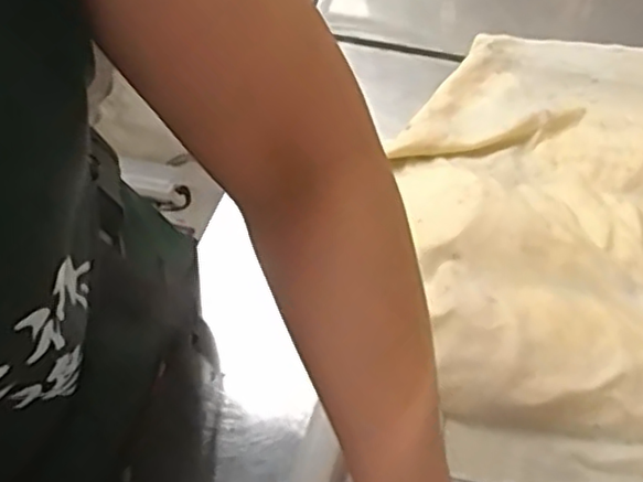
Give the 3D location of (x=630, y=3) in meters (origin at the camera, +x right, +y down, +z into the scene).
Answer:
(0.396, -0.304, 0.877)

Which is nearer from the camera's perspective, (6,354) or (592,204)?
(6,354)

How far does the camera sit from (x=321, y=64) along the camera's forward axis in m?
0.32

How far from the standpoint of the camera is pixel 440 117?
25.65 inches

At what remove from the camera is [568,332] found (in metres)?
0.50

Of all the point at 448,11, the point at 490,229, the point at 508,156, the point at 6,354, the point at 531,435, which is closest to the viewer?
the point at 6,354

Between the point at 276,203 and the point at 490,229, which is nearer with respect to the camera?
the point at 276,203

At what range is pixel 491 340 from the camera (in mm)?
505

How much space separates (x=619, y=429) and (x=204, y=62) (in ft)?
1.21

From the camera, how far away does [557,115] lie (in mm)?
631

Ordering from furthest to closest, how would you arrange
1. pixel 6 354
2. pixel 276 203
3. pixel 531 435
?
pixel 531 435
pixel 276 203
pixel 6 354

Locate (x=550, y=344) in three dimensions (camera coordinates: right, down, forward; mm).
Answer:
(167, 75, 499)

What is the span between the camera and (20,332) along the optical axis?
0.921ft

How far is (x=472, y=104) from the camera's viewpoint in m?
0.67

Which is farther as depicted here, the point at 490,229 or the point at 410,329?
the point at 490,229

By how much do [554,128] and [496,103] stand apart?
6.3cm

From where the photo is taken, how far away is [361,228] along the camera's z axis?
1.082ft

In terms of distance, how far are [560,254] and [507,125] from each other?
0.15 m

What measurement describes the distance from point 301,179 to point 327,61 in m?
0.05

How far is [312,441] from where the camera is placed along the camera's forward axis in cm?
47.3

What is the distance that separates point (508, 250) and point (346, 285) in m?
0.26

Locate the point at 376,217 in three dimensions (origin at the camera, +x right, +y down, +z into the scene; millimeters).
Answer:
(27, -11, 333)

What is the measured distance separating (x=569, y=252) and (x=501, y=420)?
5.86 inches
